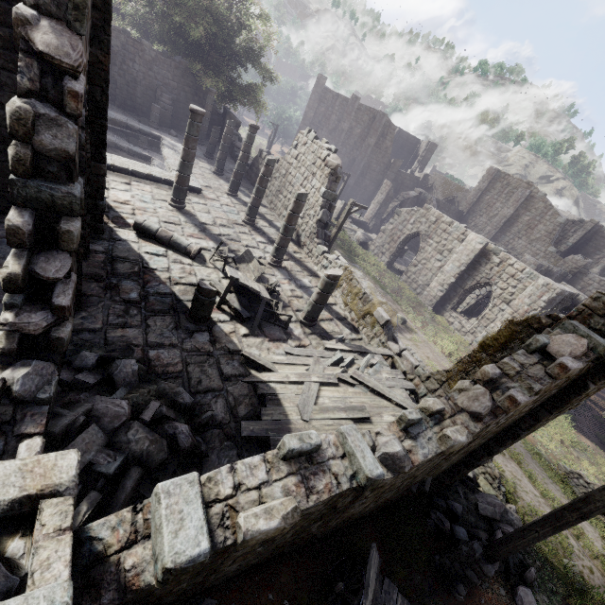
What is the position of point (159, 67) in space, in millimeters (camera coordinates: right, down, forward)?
(-10660, -17485, 22516)

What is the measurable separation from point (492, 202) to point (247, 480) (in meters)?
44.8

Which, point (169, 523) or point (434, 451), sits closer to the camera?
point (169, 523)

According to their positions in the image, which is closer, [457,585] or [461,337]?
[457,585]

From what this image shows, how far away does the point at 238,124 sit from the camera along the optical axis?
26703 mm

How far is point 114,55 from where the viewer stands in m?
21.2

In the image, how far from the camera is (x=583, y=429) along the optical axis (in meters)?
18.0

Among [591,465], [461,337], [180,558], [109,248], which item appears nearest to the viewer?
[180,558]

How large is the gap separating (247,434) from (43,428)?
11.0 feet

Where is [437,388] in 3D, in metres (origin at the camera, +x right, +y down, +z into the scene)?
(4.05, 2.57, 9.10)

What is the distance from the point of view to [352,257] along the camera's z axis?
24.2 meters

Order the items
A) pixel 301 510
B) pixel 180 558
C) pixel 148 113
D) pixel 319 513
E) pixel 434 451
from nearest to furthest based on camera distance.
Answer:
pixel 180 558
pixel 301 510
pixel 319 513
pixel 434 451
pixel 148 113

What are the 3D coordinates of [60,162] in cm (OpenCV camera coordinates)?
(-335, -194, 418)

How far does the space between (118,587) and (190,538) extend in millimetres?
791

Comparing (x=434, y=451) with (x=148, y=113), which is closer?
(x=434, y=451)

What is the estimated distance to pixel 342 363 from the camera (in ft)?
29.1

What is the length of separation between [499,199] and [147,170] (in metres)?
39.9

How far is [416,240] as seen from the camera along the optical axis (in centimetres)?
3534

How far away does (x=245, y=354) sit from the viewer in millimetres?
7930

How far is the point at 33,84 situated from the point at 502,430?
1055cm

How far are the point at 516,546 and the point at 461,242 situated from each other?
61.4 ft

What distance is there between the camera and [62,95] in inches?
154

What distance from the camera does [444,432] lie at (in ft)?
16.7
